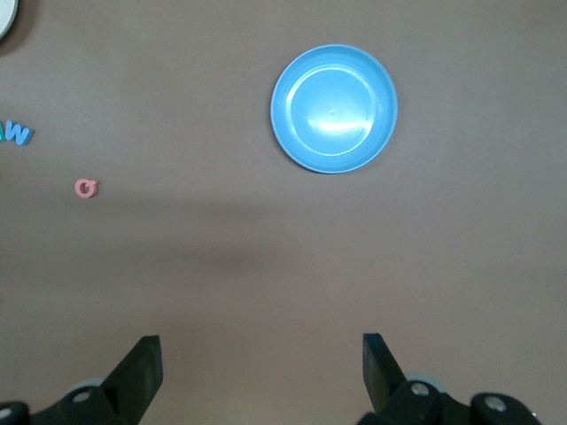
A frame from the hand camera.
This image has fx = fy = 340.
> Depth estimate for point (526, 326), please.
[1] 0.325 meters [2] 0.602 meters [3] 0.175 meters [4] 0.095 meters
[2] 0.602 meters
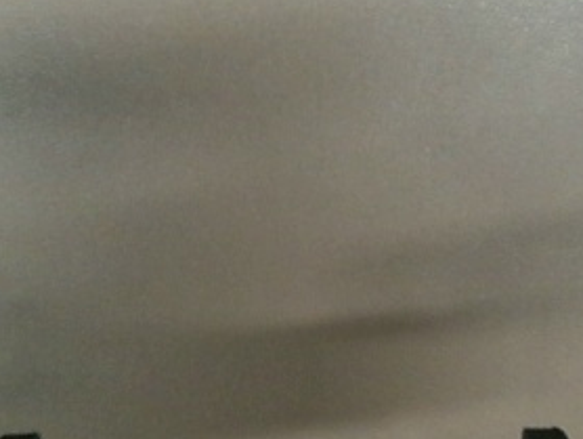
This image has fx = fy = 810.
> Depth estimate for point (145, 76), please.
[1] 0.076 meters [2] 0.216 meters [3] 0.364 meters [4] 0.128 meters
[2] 0.216 meters
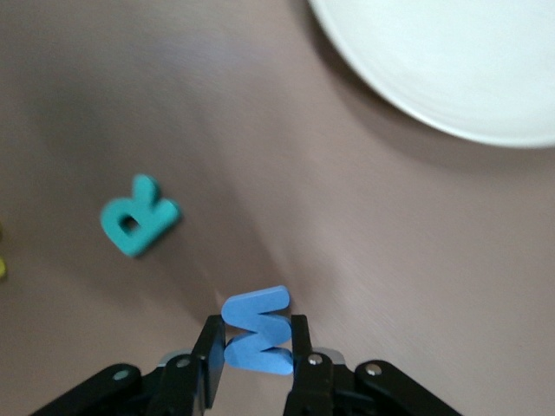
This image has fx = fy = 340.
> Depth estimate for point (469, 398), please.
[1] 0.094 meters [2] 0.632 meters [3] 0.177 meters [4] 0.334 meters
[3] 0.177 meters
